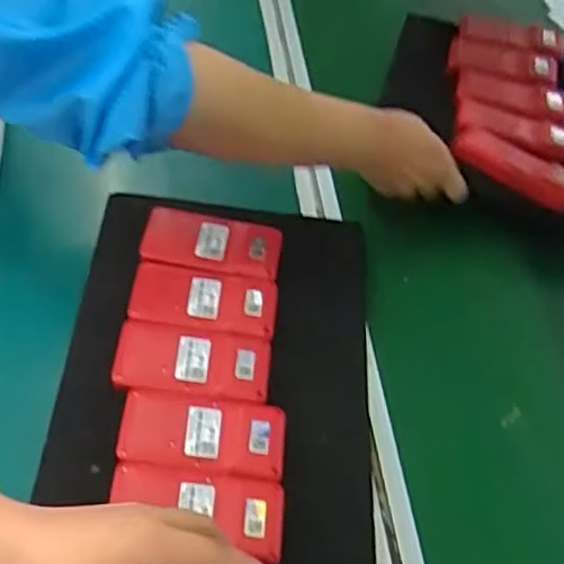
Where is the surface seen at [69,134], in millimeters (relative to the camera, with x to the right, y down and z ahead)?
(-167, -115, 520)

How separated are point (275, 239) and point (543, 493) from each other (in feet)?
1.39

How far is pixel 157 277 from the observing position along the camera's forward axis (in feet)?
1.89

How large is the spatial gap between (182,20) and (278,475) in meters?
0.34

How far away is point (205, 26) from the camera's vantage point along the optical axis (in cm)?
66.6

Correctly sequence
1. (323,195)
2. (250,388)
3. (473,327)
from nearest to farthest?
(250,388), (323,195), (473,327)

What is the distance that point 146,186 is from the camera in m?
0.71

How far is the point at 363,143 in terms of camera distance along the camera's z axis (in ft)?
1.95

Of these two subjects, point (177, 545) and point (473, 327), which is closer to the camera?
point (177, 545)

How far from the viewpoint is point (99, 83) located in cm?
46.8

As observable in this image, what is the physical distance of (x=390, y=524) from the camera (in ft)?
1.69

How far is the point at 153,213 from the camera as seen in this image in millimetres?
619

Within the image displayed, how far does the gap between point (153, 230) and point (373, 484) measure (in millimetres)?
292

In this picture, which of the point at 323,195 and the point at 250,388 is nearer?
the point at 250,388

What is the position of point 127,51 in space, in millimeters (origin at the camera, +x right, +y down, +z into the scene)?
(-107, -156, 466)

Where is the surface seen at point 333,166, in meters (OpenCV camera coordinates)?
(0.042, -0.099, 0.612)

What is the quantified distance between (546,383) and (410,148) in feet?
0.99

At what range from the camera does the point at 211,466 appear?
47.5 cm

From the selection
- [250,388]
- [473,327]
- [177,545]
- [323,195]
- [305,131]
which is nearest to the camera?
[177,545]

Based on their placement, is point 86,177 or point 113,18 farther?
point 86,177

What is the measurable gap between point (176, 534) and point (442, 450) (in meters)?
0.49

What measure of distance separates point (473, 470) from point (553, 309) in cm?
20.0

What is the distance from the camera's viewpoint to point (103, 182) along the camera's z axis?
713mm
